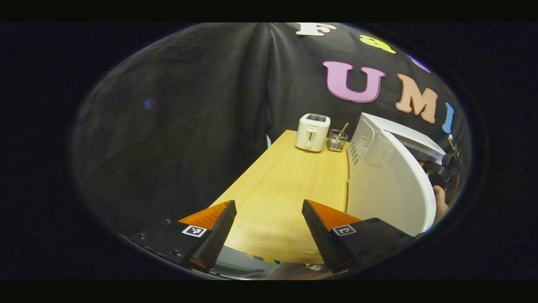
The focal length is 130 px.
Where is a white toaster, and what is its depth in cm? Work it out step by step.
Location: (312, 132)
Edge pixels: (297, 129), (327, 135)
Apparent size = sqrt((327 - 297)**2 + (135 - 129)**2) = 31 px
Physical size ~ 12.5 cm
Depth = focal length * physical size / apparent size = 130 * 12.5 / 31 = 52.4 cm
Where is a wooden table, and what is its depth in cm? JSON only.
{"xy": [290, 184], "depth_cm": 40.1}
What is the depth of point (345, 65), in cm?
45.1
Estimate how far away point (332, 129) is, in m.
0.61
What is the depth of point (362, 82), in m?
0.46
